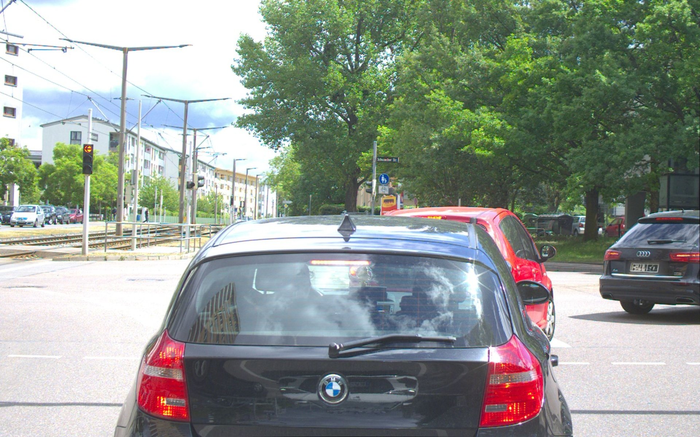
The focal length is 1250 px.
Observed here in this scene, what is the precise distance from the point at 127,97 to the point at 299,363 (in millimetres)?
60104

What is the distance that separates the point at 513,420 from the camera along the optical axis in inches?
163

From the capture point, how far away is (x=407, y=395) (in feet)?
13.4

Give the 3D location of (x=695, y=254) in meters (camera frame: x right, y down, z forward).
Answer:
(4.39, 0.50, 15.77)

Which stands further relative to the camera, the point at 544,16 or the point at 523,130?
the point at 544,16

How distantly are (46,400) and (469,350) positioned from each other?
5770 mm

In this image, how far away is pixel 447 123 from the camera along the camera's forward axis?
166ft

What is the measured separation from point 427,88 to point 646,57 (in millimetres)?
13556

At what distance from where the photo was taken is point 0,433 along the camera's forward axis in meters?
7.97

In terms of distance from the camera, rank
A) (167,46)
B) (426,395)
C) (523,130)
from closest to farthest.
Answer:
(426,395) → (523,130) → (167,46)

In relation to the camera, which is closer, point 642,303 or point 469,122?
point 642,303

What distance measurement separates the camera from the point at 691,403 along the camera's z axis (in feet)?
31.5

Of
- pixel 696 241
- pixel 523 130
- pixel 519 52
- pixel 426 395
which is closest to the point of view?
pixel 426 395

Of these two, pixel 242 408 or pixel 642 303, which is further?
pixel 642 303

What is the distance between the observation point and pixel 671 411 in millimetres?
9052

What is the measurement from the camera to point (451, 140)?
154ft

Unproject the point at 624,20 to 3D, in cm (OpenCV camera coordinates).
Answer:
(880, -610, 3970)

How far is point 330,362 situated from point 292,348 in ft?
0.44

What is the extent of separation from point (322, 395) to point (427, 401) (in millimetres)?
353

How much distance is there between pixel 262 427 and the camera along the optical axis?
13.6 feet

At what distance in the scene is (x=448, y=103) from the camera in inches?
1764

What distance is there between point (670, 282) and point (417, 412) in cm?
1240

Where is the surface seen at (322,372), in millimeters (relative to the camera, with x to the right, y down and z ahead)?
(-83, 513, 4062)
